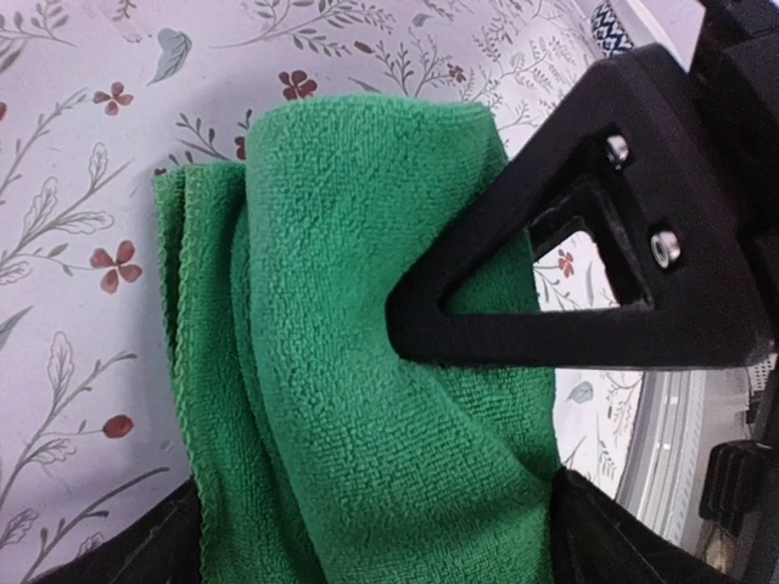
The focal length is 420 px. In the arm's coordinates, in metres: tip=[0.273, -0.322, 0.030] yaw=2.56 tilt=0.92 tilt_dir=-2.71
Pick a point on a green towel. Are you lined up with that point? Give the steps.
Green towel: at (353, 462)
Going straight down, the gripper lands at: (387, 496)
Error right in the image ~ -0.020 m
Error up in the image ~ 0.012 m
Image right, in the arm's axes = (cos(yaw), sin(yaw)) = (cos(2.56), sin(2.56)) = (-0.836, 0.549)
Image up, in the arm's axes = (-sin(yaw), cos(yaw)) = (-0.549, -0.836)
Move = error right * image right + error up * image up = -0.020 * (-0.836, 0.549) + 0.012 * (-0.549, -0.836) = (0.010, -0.021) m
Target = tip + move = (0.273, -0.322) + (0.010, -0.021) = (0.283, -0.343) m
Length of the move = sqrt(0.010**2 + (-0.021)**2) = 0.023 m
Lined up (within 0.02 m)? 0.023 >= 0.02, so no
